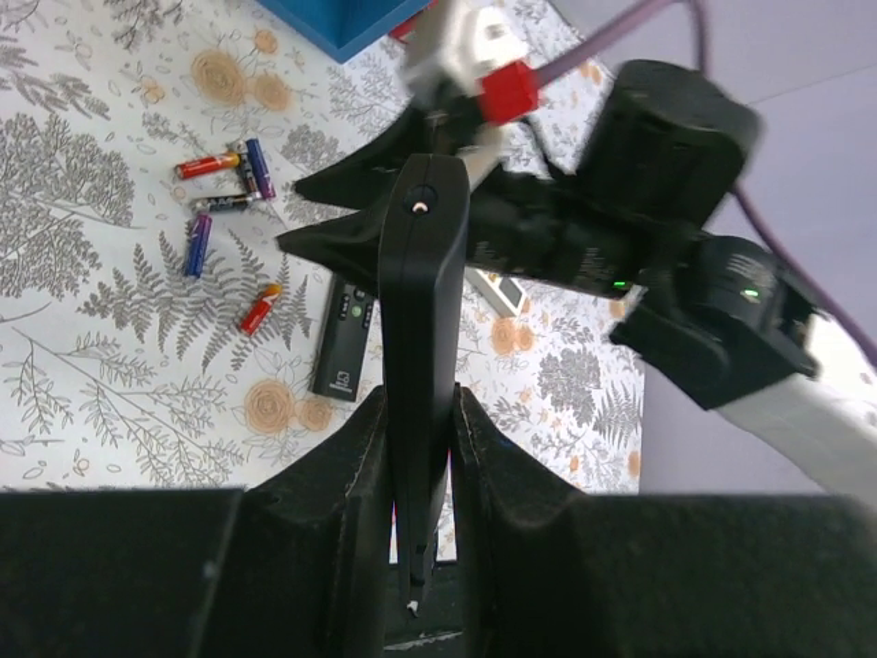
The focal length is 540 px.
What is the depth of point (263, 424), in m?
0.387
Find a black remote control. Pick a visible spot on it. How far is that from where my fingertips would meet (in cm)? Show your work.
Where the fingertips would meet: pixel (422, 399), depth ~ 14.9 cm
Black remote control: pixel (351, 307), depth ~ 43.3 cm
Forward = object depth - fingertip depth = 43.3 - 14.9 = 28.4 cm
Right of the fingertips ~ -6.0 cm
Down from the fingertips ~ -3.9 cm
Total distance = sqrt(forward**2 + right**2 + down**2) = sqrt(28.4**2 + (-6.0)**2 + (-3.9)**2) = 29.3 cm
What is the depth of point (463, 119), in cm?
20.5
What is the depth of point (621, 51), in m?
0.823
